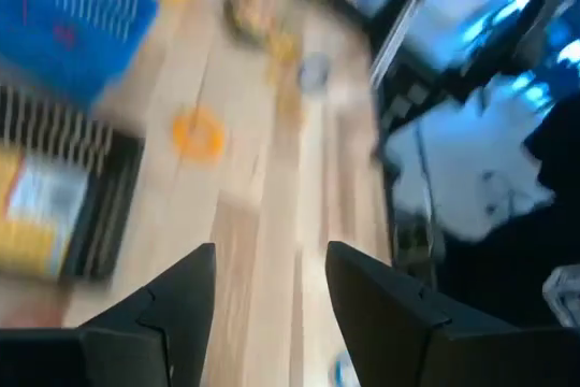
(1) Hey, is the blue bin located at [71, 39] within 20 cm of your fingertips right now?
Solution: Nope.
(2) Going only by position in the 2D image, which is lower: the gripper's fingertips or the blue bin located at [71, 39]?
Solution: The gripper's fingertips.
